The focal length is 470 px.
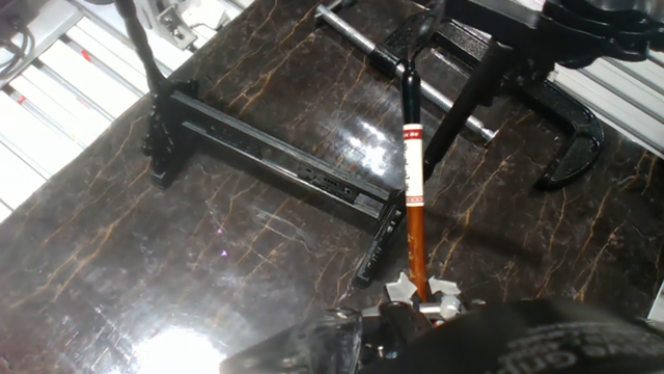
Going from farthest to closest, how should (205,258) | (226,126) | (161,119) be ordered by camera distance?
(205,258) → (161,119) → (226,126)

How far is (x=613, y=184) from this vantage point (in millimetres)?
579

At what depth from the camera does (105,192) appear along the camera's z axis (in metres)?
0.508

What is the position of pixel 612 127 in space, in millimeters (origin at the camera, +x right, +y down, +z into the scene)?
(355, -81, 613)

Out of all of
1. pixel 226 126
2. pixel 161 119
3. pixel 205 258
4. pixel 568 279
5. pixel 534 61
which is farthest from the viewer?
pixel 568 279

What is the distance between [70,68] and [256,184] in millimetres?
270

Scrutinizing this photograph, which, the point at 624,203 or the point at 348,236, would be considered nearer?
the point at 348,236

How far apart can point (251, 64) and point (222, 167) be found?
148mm

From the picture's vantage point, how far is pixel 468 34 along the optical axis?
2.046 feet

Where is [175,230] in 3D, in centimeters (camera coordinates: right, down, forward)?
(-17.3, 4.2, 50.0)

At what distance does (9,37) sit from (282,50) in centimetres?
32.8

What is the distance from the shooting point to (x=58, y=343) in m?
0.445

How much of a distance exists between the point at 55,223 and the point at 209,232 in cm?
15.6

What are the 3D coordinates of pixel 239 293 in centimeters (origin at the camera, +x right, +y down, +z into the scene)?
(-10.2, 10.6, 48.2)

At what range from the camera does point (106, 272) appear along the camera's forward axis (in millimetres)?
476

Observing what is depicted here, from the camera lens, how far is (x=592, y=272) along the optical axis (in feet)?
1.738

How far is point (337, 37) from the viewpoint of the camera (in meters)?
0.626

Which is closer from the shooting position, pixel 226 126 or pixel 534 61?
pixel 534 61

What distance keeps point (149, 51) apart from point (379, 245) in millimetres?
255

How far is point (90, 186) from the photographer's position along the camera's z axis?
50.9 cm

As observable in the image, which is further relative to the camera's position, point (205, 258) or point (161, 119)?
point (205, 258)

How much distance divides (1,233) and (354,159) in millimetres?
379

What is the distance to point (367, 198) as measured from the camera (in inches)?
17.50
